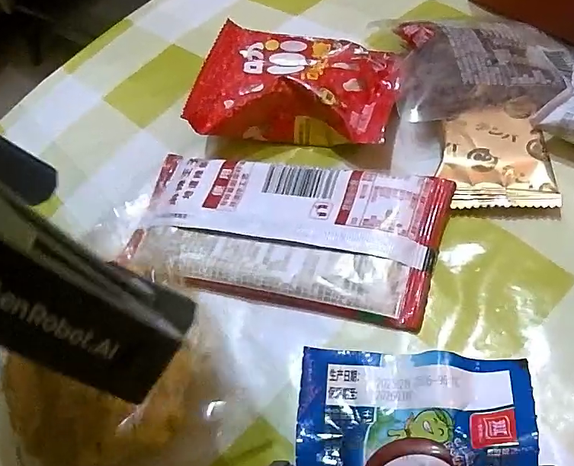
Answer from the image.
Query: Estimate the distance from the camera to the spot at pixel (314, 32). [cm]
Result: 31.0
Query: What's the distance between the spot at pixel (278, 196) and the spot at pixel (226, 301) (cm)?
Result: 4.7
Query: how far away is the spot at pixel (90, 225) from the camera in this shot
[cm]
Result: 26.7
Query: As seen in the photo, which lies farther from the camera: the spot at pixel (362, 244) or the spot at pixel (565, 43)?
Result: spot at pixel (565, 43)
Query: Can you tell if the spot at pixel (226, 301) is more than 15 cm away from the camera?
Result: Yep
